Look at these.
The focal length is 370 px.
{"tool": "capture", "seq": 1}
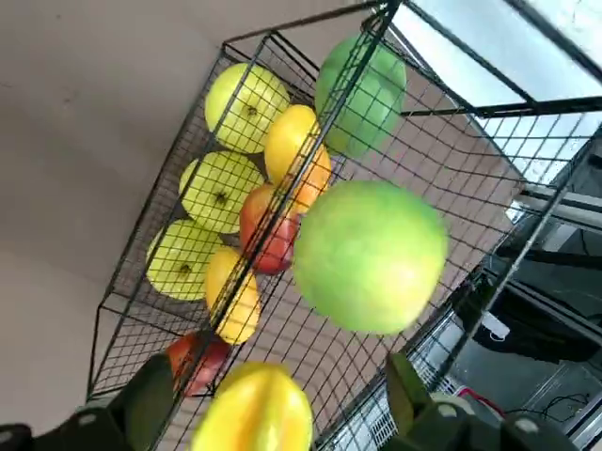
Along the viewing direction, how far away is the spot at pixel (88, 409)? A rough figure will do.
10 cm
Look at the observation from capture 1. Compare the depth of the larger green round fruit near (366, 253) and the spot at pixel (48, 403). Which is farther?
the spot at pixel (48, 403)
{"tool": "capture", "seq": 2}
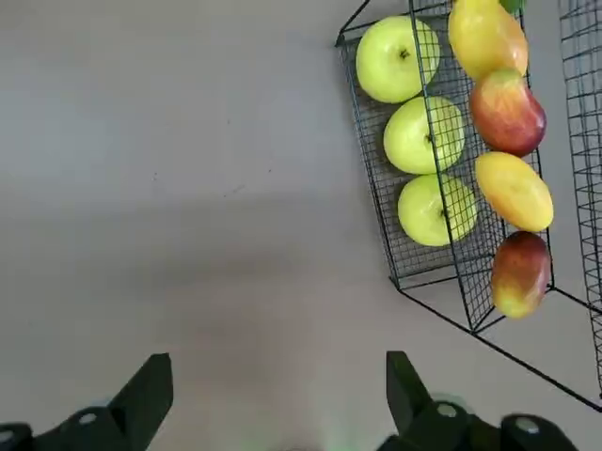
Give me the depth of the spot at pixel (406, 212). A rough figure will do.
54 cm
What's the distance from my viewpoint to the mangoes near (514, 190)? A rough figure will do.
39 cm
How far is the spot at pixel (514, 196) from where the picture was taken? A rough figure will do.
39 cm
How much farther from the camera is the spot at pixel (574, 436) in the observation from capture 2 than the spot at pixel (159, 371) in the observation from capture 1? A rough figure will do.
55 cm
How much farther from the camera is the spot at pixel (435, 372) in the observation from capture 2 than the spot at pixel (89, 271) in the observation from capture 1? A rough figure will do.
12 cm
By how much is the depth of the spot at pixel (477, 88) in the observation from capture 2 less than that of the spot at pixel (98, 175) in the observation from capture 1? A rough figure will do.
14 cm
